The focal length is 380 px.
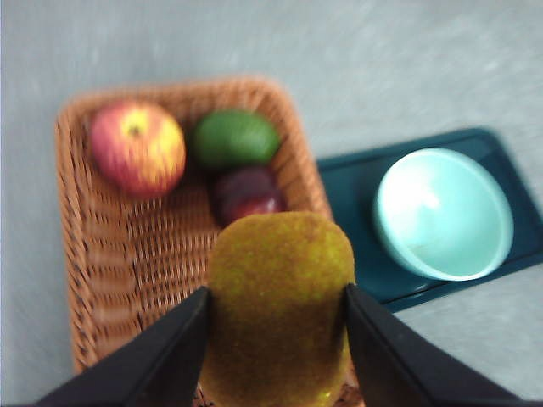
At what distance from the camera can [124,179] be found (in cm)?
29.7

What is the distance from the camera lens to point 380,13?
0.505 meters

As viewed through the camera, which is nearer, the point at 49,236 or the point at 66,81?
the point at 49,236

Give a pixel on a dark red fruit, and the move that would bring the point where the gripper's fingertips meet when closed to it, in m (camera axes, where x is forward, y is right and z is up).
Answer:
(246, 194), offset (0.180, -0.026, 0.037)

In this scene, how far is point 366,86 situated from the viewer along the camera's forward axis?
17.92 inches

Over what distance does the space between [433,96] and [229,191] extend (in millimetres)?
301

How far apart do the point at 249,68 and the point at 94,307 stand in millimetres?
296

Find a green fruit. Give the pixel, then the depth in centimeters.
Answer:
[233,138], 32.4 centimeters

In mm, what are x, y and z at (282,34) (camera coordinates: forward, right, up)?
(462, 6, 203)

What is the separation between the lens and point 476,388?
0.228ft

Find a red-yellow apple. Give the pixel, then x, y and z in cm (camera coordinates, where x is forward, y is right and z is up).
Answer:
(137, 147), at (28.9, -10.5, 4.2)

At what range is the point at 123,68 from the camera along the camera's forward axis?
404mm

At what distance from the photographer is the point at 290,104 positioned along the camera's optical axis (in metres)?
0.351

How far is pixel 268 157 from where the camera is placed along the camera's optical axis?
0.337 meters

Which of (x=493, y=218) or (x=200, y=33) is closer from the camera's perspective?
(x=493, y=218)

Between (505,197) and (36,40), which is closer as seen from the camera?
(36,40)

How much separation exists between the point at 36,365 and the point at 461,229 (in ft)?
1.281

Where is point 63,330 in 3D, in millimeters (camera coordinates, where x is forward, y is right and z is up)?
(308, -171, -100)

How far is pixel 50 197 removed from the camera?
1.124 feet

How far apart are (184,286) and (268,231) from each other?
0.229 m
